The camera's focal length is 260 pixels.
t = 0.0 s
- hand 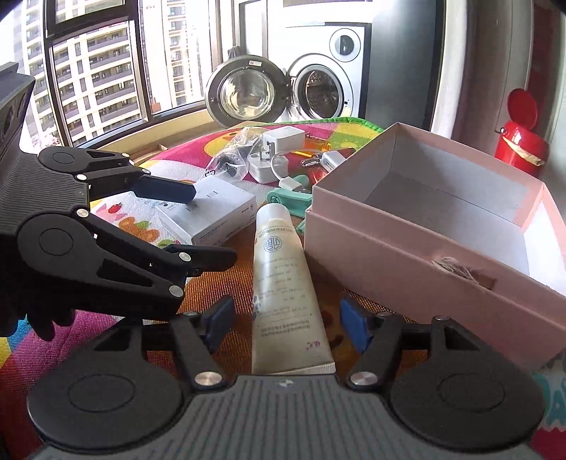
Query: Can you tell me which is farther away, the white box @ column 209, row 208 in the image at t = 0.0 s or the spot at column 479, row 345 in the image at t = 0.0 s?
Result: white box @ column 209, row 208 in the image at t = 0.0 s
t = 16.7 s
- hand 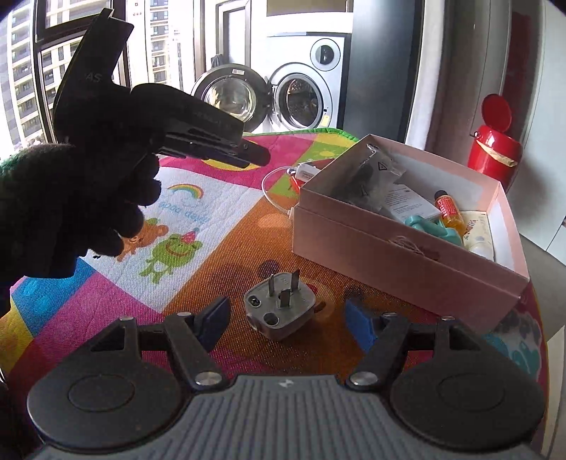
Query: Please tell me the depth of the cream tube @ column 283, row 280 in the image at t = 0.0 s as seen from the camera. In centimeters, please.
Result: 15.7
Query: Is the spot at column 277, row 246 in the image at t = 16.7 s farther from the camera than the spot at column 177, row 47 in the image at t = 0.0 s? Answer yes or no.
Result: No
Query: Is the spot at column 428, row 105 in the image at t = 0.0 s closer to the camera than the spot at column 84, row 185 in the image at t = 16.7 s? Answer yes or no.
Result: No
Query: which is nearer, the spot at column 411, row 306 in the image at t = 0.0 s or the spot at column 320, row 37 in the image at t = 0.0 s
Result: spot at column 411, row 306 in the image at t = 0.0 s
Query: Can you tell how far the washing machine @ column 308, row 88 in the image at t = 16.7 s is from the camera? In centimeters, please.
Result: 135.6
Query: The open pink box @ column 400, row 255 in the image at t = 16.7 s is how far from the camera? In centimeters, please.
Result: 18.0
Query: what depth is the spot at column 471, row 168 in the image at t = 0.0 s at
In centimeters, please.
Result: 23.5
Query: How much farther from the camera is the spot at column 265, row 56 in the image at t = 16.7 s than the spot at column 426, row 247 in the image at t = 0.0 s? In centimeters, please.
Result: 124.3
